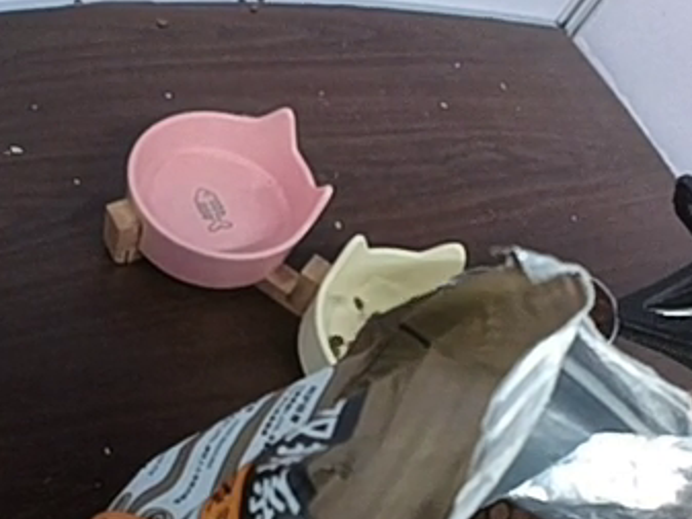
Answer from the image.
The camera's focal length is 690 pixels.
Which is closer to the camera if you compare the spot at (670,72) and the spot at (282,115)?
The spot at (282,115) sits closer.

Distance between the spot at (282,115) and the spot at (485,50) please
Roughly 41.1 cm in a straight line.

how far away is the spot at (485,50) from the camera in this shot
Around 79.7 cm.

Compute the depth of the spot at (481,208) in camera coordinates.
Approximately 61.7 cm.

